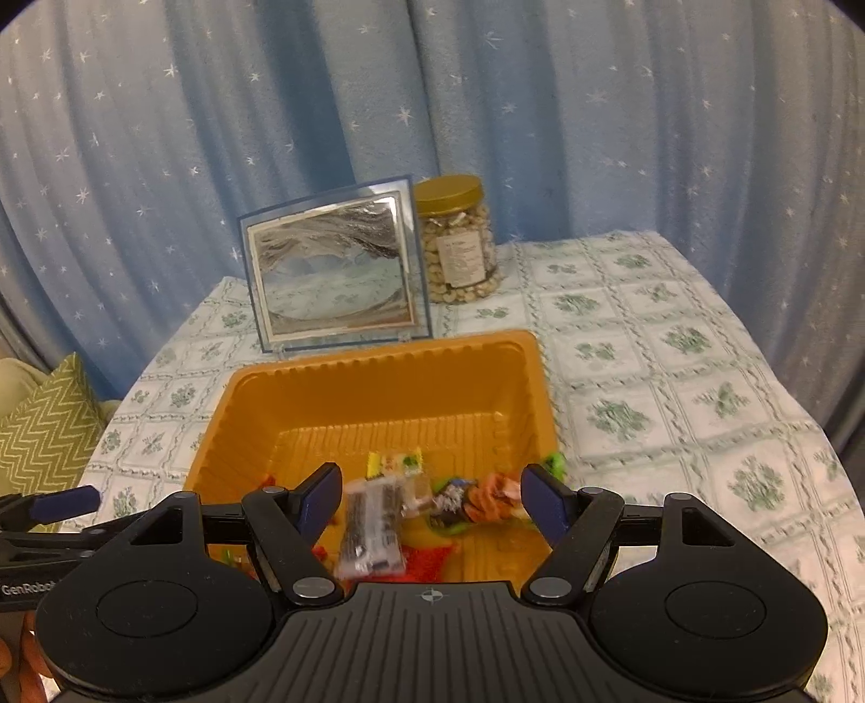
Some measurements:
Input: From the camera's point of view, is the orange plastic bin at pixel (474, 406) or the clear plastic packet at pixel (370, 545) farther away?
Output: the orange plastic bin
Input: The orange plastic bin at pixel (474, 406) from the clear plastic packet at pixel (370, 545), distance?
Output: approx. 0.150 m
